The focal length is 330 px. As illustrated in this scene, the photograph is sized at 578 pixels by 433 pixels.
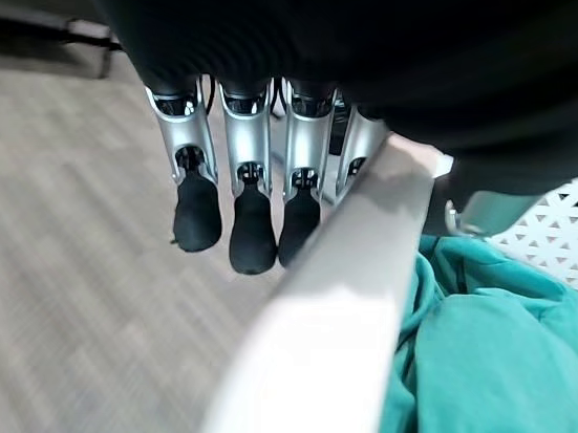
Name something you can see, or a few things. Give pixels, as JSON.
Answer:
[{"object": "teal cloth", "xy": [487, 371]}]

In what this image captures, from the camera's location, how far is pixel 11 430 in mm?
493

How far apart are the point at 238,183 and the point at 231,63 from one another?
0.201 ft

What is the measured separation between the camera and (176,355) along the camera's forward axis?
0.687 metres

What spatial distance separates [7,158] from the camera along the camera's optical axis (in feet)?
2.953

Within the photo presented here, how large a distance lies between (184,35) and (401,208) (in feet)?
0.194

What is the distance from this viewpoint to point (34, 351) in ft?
1.919

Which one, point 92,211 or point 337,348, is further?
point 92,211

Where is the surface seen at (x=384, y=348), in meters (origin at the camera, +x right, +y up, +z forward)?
(0.016, -0.023, 0.055)

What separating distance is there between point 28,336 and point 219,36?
76.4 cm

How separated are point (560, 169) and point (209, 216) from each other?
0.089 meters

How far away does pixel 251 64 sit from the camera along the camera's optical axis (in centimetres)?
6.9

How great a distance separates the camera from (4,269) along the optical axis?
668mm

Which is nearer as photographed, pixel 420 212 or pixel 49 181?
pixel 420 212

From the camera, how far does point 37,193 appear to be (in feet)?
2.804

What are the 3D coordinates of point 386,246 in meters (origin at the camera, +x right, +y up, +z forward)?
(0.021, -0.007, 0.070)

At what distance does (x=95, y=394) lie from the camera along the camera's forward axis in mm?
578

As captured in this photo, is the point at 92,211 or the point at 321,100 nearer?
the point at 321,100
